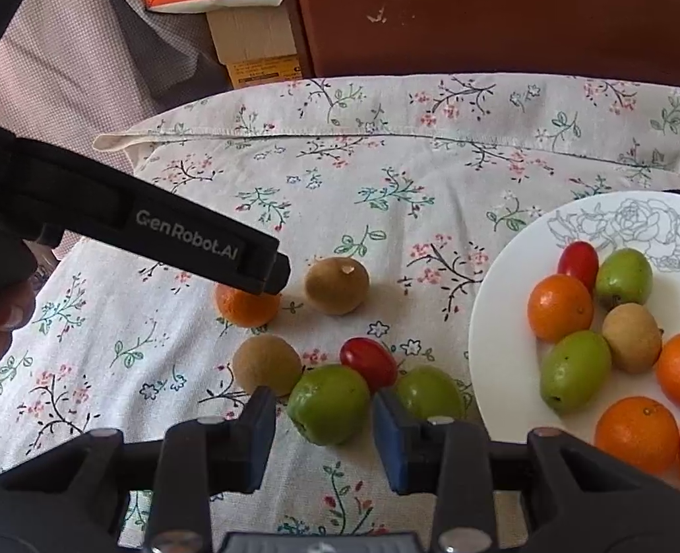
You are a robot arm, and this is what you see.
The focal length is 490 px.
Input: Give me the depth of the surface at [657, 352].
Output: About 16.8 cm
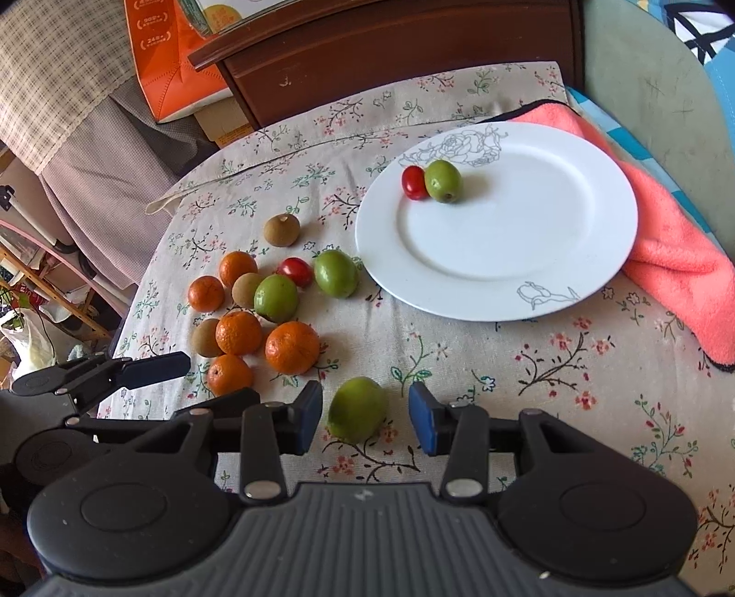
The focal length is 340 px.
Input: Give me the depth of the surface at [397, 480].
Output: About 15.4 cm
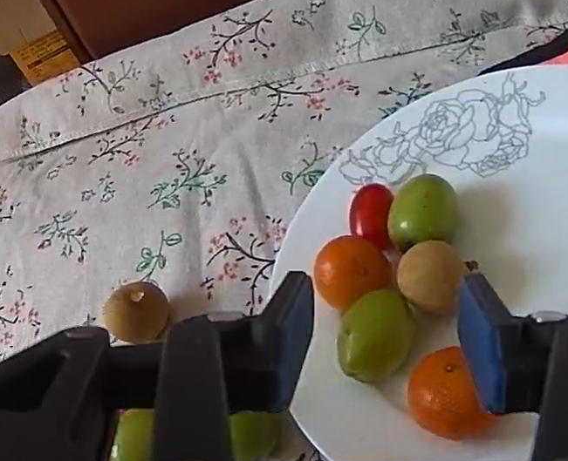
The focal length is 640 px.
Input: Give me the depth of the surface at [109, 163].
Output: About 40.2 cm
